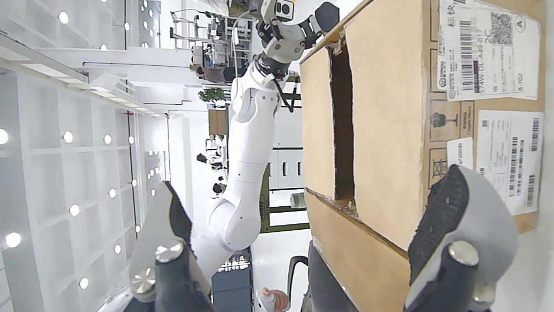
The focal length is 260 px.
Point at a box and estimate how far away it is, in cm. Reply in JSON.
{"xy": [383, 128], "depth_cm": 24.5}
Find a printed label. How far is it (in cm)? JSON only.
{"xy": [508, 138], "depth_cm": 22.9}
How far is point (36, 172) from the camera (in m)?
4.240
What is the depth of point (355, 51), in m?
0.278
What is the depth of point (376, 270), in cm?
27.3
